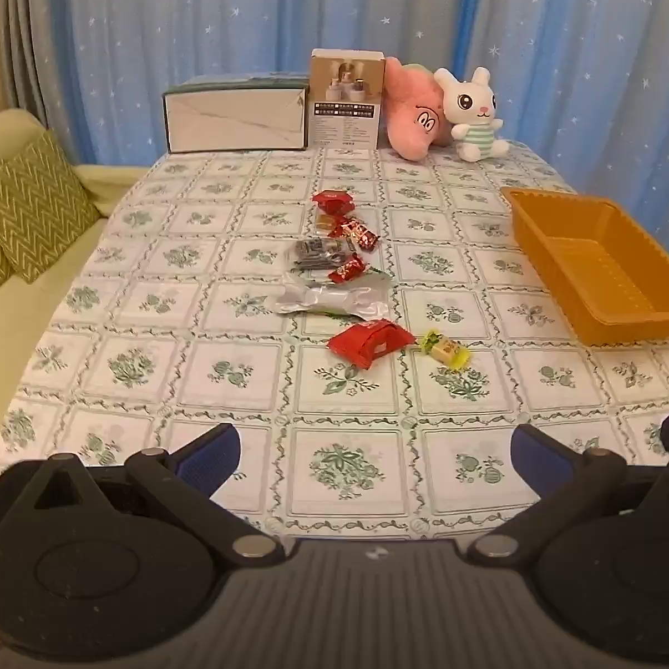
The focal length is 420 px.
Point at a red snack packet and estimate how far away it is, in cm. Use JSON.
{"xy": [363, 343], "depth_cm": 36.0}
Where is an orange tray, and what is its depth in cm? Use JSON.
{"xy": [613, 280], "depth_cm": 51.9}
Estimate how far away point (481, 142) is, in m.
0.728
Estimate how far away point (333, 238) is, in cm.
48.0
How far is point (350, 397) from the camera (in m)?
0.345
